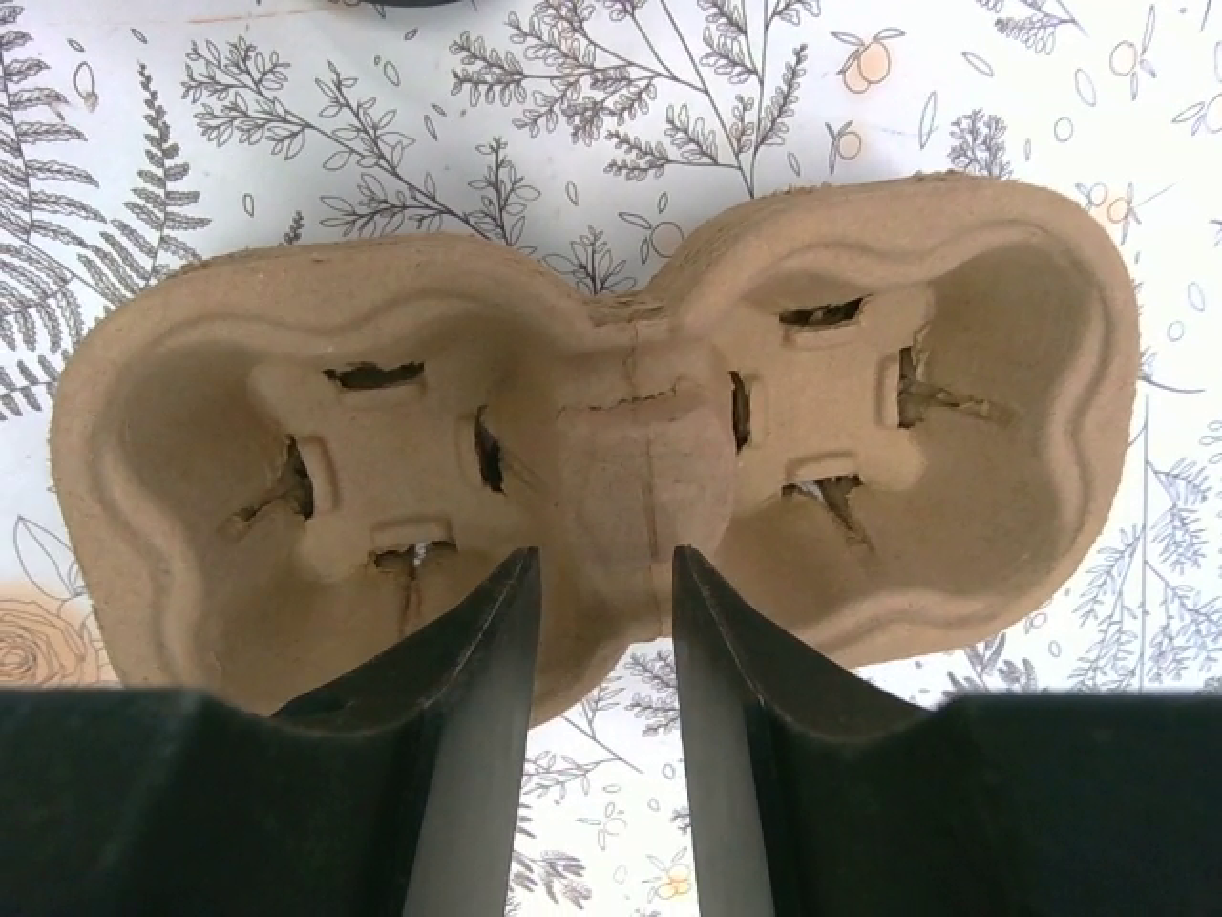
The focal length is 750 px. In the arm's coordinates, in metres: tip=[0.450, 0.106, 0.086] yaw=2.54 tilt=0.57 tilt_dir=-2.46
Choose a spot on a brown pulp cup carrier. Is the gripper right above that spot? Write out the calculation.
Brown pulp cup carrier: pixel (863, 396)
Going straight down, the gripper lands at: (601, 555)
Offset right in the image ≈ 0.072 m
Offset up in the image ≈ 0.022 m
Image right, in the arm's axes = (cos(yaw), sin(yaw)) = (cos(2.54), sin(2.54)) = (-0.824, 0.566)
Image up, in the arm's axes = (-sin(yaw), cos(yaw)) = (-0.566, -0.824)
Move = offset right × image right + offset up × image up = 0.072 × (-0.824, 0.566) + 0.022 × (-0.566, -0.824) = (-0.072, 0.023) m
Target = tip + move = (0.450, 0.106) + (-0.072, 0.023) = (0.378, 0.129) m
Distance to move = √((-0.072)² + 0.023²) = 0.076 m
Lined up (within 0.02 m)? 0.076 ≥ 0.02, so no
